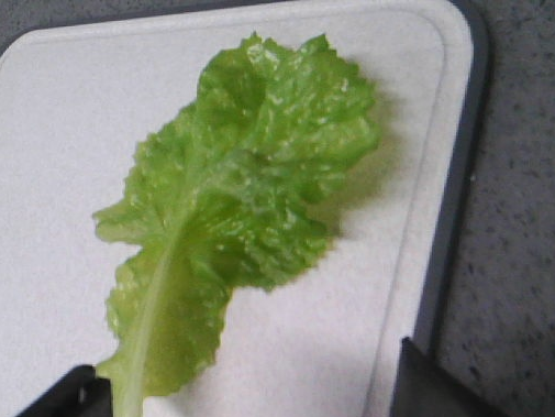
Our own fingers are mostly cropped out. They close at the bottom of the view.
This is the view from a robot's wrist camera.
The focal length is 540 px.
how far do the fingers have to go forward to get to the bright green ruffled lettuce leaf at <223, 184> 4.2 inches.
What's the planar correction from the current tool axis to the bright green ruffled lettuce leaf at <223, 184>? Left 0.4 inches, then up 0.9 inches.
